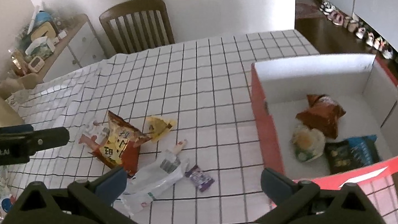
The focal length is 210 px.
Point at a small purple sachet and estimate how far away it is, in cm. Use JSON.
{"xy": [200, 178], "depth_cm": 32.9}
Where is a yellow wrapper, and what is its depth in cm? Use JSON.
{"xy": [160, 127], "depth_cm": 39.7}
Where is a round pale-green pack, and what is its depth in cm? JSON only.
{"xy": [308, 143], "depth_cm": 29.6}
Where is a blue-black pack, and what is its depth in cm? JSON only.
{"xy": [355, 152], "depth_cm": 27.2}
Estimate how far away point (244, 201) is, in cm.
29.7
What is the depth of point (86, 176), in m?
0.381
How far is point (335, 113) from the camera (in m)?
0.294
